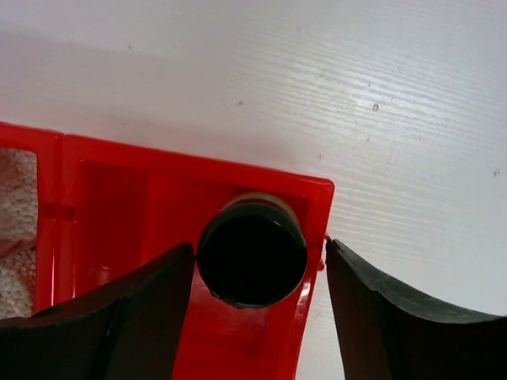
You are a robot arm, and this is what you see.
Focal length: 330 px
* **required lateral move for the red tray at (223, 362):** left
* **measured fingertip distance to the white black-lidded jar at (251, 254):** 1.0 in
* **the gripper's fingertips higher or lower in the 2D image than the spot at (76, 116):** lower
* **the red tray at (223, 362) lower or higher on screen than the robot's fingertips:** lower
